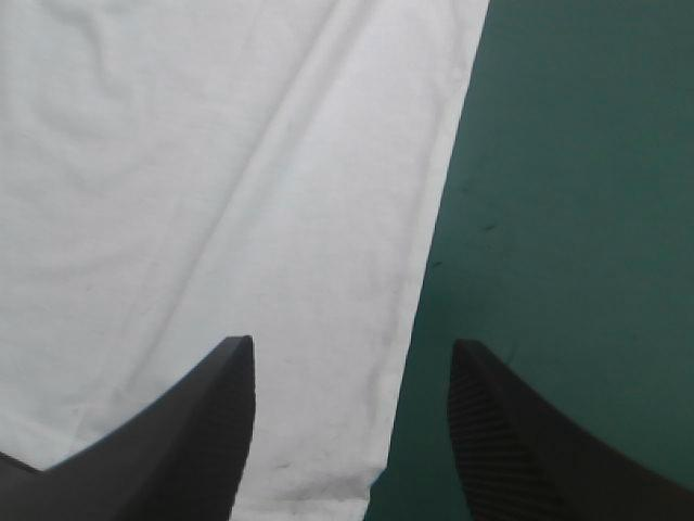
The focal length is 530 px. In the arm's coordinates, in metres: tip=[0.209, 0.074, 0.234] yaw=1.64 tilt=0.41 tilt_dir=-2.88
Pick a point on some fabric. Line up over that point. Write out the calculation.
Fabric: pixel (222, 167)
Where the gripper would land: (371, 311)
Error right in the image ≈ -0.078 m
Error up in the image ≈ 0.073 m
Image right, in the arm's axes = (cos(yaw), sin(yaw)) = (cos(1.64), sin(1.64)) = (-0.069, 0.998)
Image up, in the arm's axes = (-sin(yaw), cos(yaw)) = (-0.998, -0.069)
Move = error right × image right + error up × image up = -0.078 × (-0.069, 0.998) + 0.073 × (-0.998, -0.069) = (-0.067, -0.083) m
Goal = tip + move = (0.209, 0.074) + (-0.067, -0.083) = (0.142, -0.009) m
Distance to move = √((-0.067)² + (-0.083)²) = 0.107 m
Lined up before the move (within 0.02 m)? 0.107 ≥ 0.02, so no
